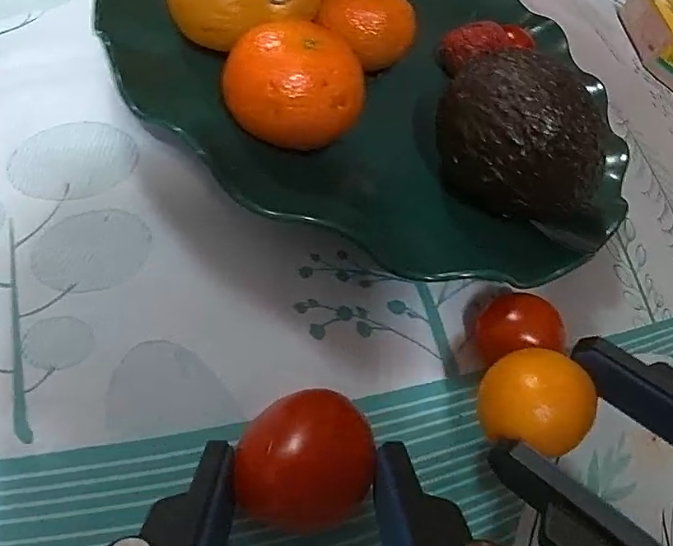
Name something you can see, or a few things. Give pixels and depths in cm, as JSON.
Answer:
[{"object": "green plate", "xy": [375, 201], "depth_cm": 16.6}, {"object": "tomato", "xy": [305, 460], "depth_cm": 10.2}]

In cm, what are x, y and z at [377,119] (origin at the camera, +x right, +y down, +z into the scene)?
(1.6, -5.8, 18.7)

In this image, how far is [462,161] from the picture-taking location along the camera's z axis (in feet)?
0.517

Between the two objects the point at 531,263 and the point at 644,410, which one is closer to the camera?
the point at 644,410

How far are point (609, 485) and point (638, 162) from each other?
0.658ft

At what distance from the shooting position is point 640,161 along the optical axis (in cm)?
26.9

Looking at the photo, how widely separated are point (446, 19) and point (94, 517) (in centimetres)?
26.6

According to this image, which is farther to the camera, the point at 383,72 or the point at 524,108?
the point at 383,72

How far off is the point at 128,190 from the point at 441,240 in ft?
0.325

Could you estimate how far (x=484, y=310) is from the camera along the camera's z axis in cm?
15.3

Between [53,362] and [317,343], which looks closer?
[53,362]

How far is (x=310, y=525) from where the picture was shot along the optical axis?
104mm

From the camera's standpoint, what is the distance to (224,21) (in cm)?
15.1

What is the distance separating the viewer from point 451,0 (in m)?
0.251

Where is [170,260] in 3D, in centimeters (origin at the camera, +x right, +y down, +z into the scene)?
(-4.7, -0.4, 14.1)

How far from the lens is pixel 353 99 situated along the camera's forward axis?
15.1cm

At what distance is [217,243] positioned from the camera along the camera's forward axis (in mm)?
148

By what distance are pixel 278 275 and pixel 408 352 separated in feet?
0.151
